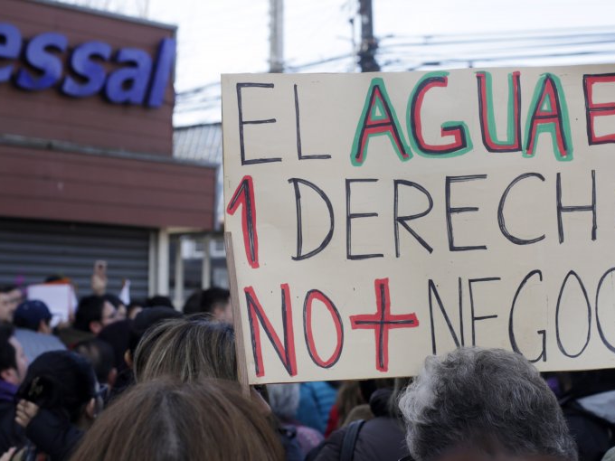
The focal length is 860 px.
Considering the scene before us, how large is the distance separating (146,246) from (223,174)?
908cm

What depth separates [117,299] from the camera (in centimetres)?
713

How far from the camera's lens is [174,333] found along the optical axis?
8.91 feet

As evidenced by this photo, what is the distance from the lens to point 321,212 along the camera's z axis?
99.3 inches

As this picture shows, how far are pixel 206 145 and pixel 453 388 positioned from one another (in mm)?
17352

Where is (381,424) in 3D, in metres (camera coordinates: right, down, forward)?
(0.27, 0.70, 3.10)

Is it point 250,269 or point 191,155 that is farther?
point 191,155

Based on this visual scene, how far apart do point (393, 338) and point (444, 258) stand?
0.93 feet

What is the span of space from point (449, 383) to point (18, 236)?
29.5ft

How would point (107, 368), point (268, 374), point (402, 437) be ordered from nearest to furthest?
point (268, 374)
point (402, 437)
point (107, 368)

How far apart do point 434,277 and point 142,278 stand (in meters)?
9.01

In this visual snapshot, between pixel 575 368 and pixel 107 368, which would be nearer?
pixel 575 368

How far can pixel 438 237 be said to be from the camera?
2.55m

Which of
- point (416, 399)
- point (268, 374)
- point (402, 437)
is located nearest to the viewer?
point (416, 399)

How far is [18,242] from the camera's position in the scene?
33.0 ft

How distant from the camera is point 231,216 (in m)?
2.45

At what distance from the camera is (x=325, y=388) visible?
5.81 m

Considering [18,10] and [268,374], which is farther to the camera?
[18,10]

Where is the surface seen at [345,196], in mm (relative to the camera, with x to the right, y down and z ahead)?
(114, -100, 2545)

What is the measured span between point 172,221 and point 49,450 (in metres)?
7.99

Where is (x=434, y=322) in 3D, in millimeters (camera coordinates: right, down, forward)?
(370, 267, 2498)

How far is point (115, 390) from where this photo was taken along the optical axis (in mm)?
3604

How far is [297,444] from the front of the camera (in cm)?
389
